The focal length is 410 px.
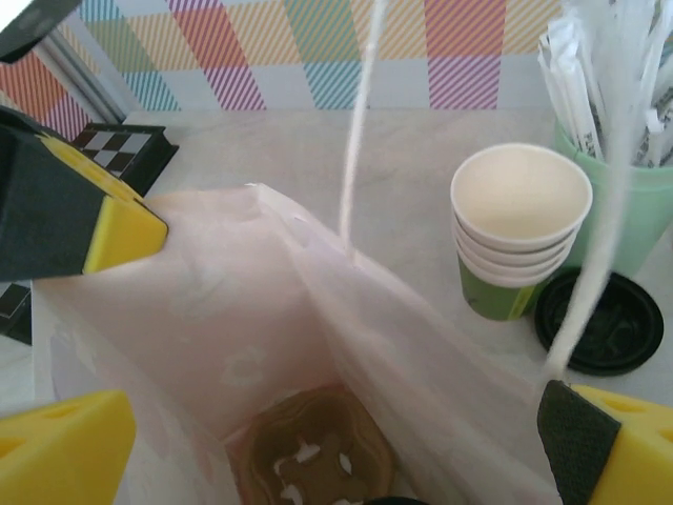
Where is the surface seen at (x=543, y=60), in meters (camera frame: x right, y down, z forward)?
(0.137, -0.125, 0.266)

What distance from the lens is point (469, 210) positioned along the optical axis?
30.5 cm

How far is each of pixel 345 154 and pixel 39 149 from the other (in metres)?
0.449

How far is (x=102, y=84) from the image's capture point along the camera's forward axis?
2.438 feet

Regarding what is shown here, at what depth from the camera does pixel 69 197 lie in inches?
6.27

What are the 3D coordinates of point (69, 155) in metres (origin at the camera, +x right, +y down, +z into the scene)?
(-0.112, -0.042, 0.175)

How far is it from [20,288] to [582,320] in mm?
627

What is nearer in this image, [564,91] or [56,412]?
[56,412]

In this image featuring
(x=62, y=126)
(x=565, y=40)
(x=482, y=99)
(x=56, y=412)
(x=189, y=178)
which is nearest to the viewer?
(x=56, y=412)

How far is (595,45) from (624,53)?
0.058 feet

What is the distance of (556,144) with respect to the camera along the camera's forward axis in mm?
311

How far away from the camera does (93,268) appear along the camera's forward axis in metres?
0.170

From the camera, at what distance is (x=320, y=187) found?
0.546 metres

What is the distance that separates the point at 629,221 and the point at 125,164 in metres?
0.623

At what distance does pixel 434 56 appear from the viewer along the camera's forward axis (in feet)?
1.691

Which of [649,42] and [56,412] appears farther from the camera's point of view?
[649,42]

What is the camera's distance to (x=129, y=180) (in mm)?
605

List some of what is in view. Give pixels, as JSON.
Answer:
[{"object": "brown cardboard carrier", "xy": [311, 458]}]
